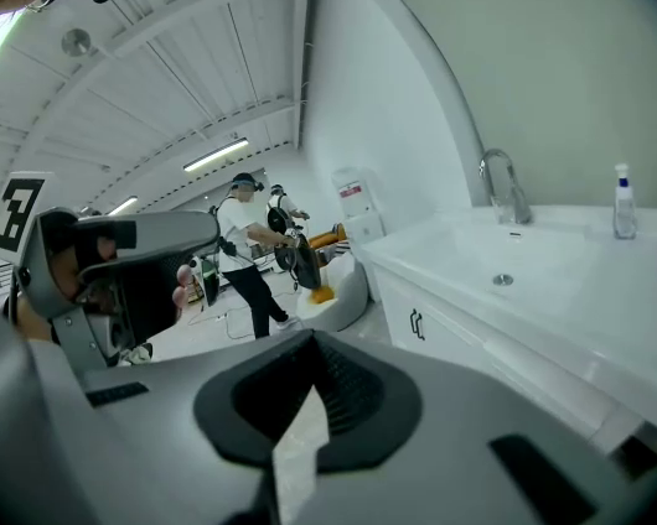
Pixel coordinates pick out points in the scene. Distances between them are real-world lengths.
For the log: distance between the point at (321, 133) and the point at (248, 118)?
about 3.7 ft
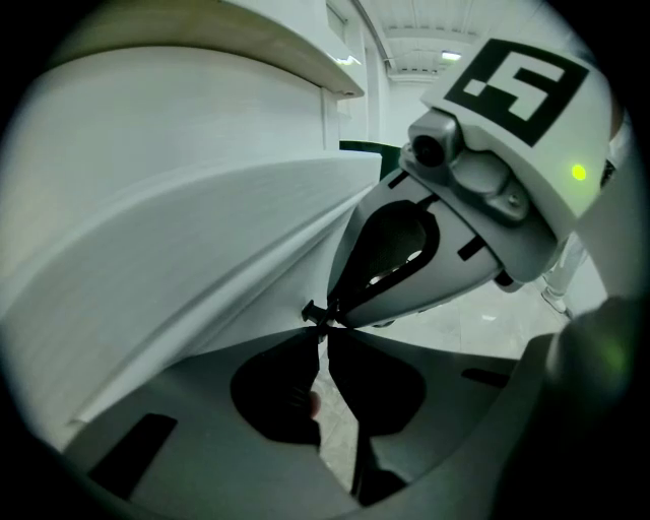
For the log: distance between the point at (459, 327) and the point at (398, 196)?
about 2.6 ft
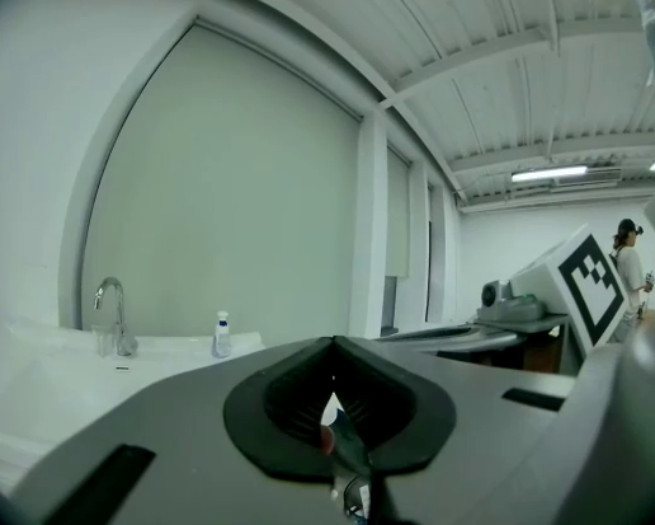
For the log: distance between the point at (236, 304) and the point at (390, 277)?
about 5.3 ft
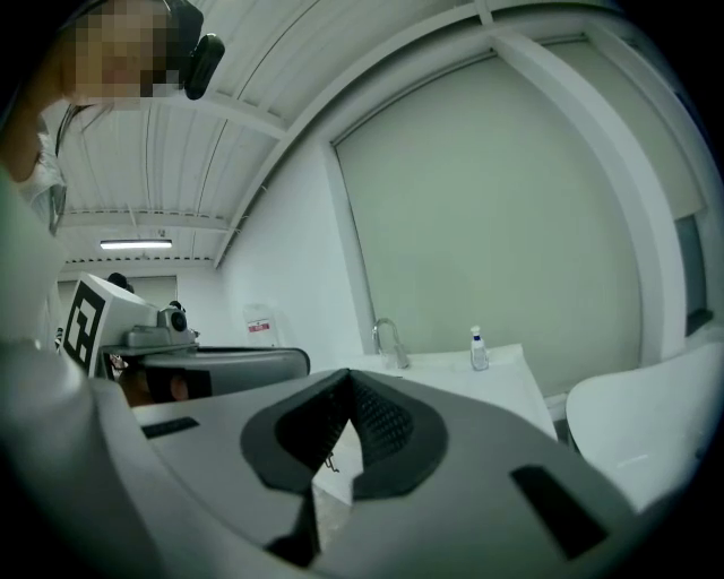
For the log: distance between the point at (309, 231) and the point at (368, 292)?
about 2.1 ft
